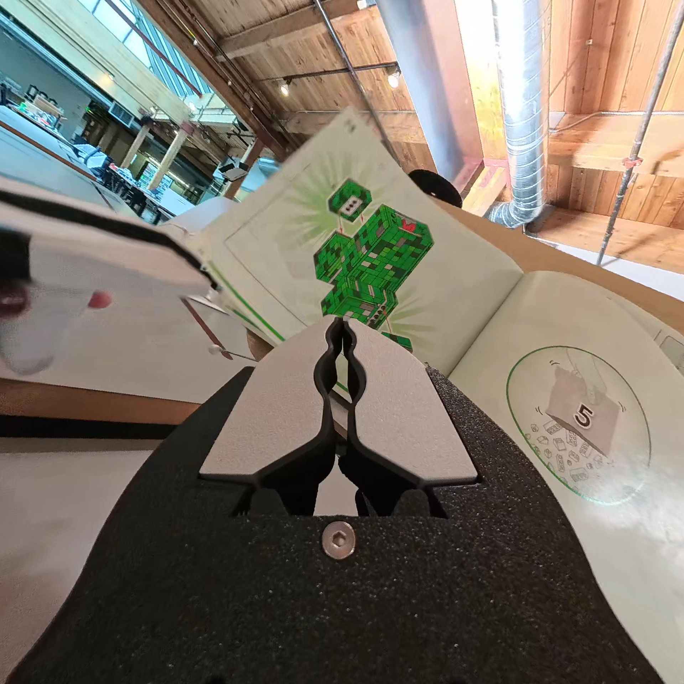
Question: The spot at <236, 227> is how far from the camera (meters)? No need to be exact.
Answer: roughly 0.18m

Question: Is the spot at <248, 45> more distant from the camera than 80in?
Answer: yes

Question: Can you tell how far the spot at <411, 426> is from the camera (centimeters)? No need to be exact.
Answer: roughly 8cm

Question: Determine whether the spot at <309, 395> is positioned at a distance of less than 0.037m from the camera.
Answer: no

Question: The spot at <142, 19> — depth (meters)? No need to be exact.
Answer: roughly 4.51m

